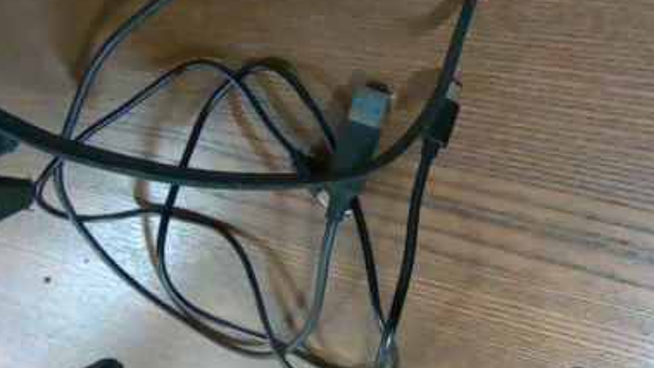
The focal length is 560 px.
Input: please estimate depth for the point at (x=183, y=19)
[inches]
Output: I'd estimate 9.2 inches.
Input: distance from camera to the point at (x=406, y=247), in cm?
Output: Around 22.1 centimeters.
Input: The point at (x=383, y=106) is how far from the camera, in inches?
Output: Maybe 8.1 inches.
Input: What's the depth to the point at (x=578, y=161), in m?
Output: About 0.183 meters.
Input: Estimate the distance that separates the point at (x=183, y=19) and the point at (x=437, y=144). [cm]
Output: I get 11.8 centimeters.
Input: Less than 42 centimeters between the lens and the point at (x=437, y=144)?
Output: yes
